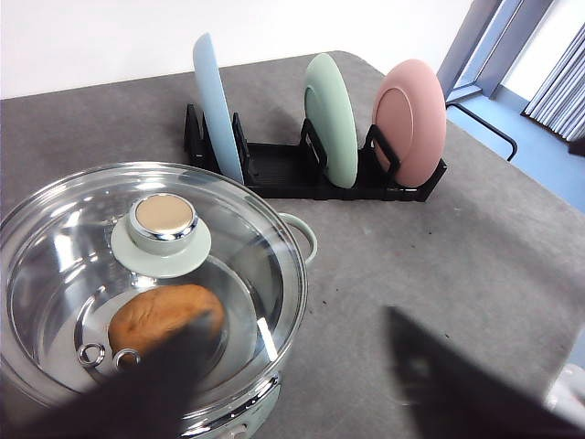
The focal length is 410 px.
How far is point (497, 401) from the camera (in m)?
0.118
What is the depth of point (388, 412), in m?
0.448
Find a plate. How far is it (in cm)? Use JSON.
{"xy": [327, 105], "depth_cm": 55.2}
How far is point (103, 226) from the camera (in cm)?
39.0
